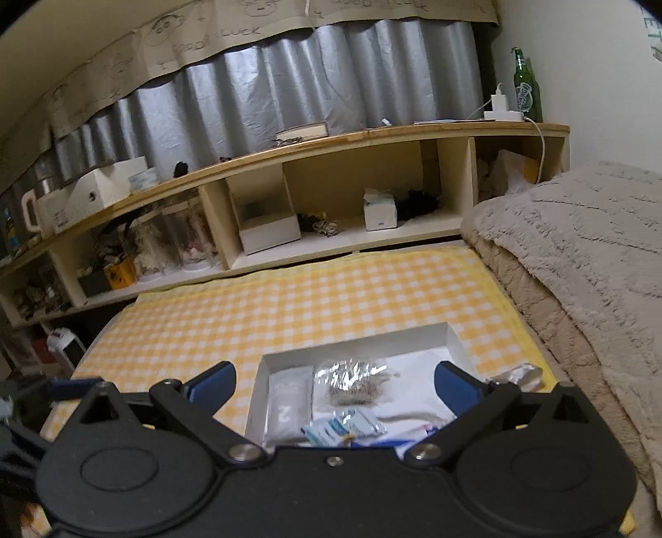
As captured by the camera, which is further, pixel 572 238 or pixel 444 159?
pixel 444 159

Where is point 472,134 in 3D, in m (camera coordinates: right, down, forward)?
(0.336, -0.383, 0.651)

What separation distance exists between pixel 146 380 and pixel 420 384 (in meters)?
0.53

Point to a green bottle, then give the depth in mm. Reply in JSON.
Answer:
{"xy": [526, 91], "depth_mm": 679}

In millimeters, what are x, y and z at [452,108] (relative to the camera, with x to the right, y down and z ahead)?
(394, -618, 884)

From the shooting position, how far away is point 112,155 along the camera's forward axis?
88.1 cm

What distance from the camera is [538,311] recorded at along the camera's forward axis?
464mm

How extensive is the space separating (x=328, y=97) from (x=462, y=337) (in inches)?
32.70

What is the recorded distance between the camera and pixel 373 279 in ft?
2.27

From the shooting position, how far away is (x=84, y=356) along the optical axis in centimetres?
60.8

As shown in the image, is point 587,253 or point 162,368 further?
point 162,368

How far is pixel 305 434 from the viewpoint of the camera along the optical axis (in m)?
0.39

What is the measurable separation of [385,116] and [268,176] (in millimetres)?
454

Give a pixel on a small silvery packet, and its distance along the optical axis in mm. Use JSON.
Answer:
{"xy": [519, 375], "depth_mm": 389}

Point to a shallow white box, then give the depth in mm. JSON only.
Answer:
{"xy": [453, 337], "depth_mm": 456}

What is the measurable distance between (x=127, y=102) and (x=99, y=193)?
1.558 feet

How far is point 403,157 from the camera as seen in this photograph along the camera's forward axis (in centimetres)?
91.9

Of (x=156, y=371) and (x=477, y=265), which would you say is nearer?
(x=156, y=371)

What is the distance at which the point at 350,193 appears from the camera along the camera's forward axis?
965 millimetres

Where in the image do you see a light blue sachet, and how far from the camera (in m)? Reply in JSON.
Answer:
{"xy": [344, 426], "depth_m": 0.389}

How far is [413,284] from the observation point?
65.4 centimetres
